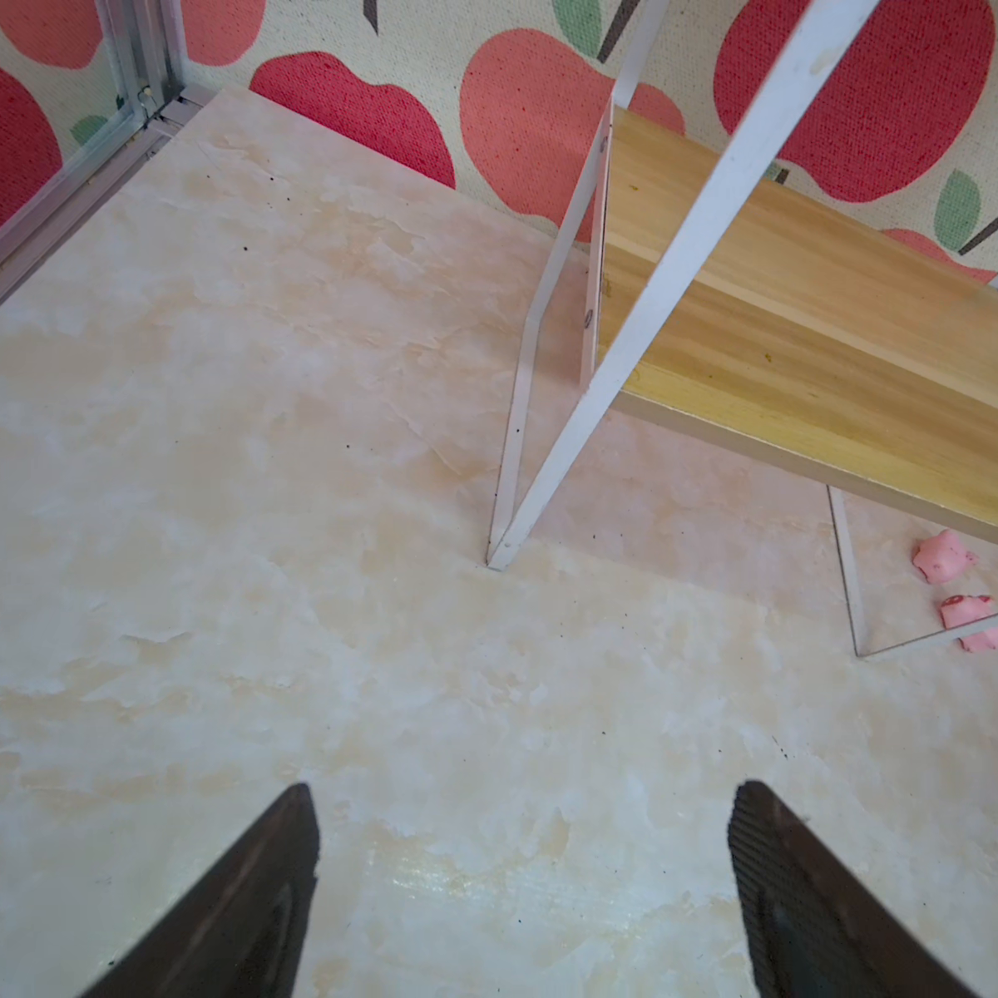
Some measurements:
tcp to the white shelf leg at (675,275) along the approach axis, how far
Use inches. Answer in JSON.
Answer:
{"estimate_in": 4.5}
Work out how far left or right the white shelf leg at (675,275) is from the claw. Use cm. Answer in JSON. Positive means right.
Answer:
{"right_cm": 4.6}
